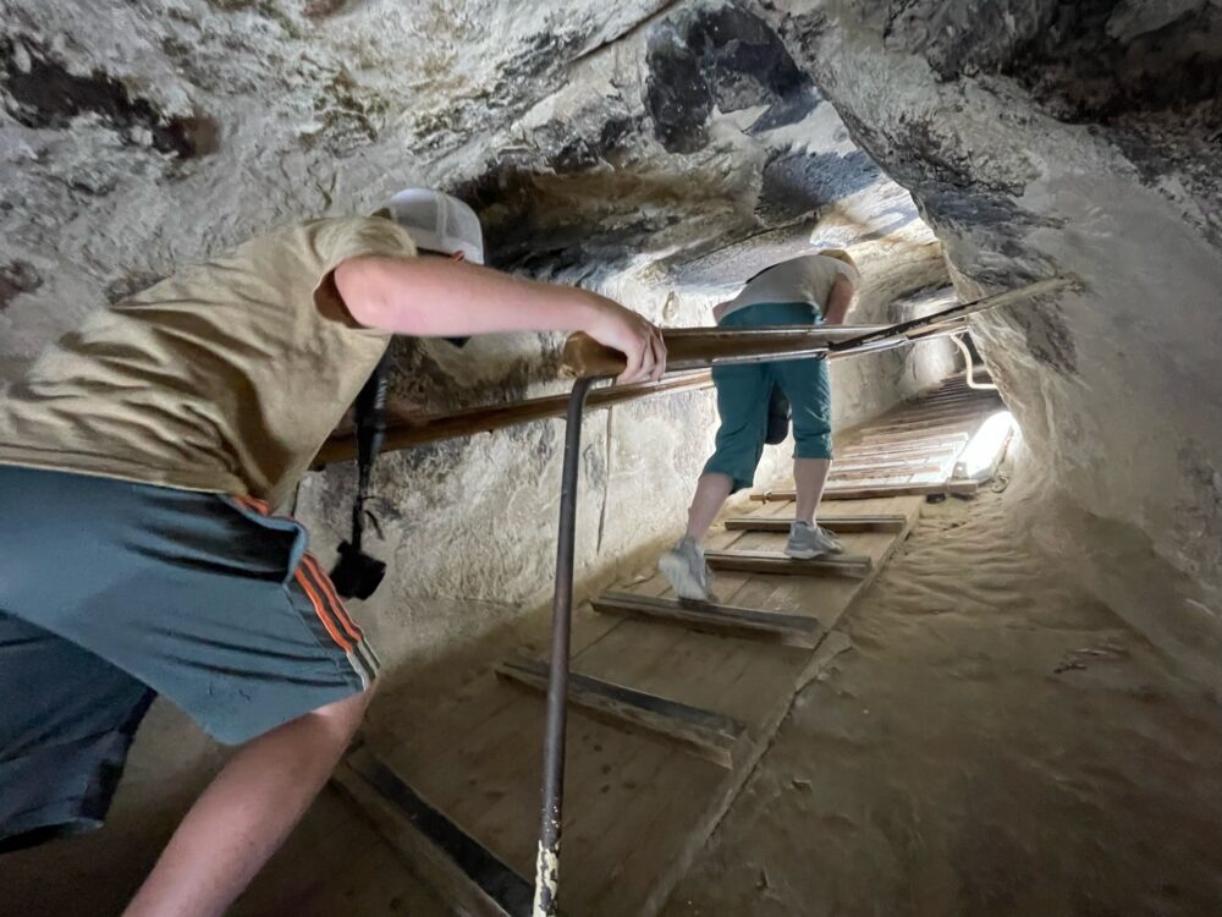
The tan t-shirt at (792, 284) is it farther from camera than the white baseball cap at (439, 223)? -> yep
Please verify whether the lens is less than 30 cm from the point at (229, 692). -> nope
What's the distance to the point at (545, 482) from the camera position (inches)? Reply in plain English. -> In this image, the depth of the point at (545, 482) is roughly 81.0 in.
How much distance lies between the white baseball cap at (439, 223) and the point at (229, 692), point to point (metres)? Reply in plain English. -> The direct distance between the white baseball cap at (439, 223) and the point at (229, 692) works out to 0.891 m.
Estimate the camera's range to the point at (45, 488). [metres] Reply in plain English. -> Seen from the camera, the point at (45, 488) lies at a depth of 0.778 m.
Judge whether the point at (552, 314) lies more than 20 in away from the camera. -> yep
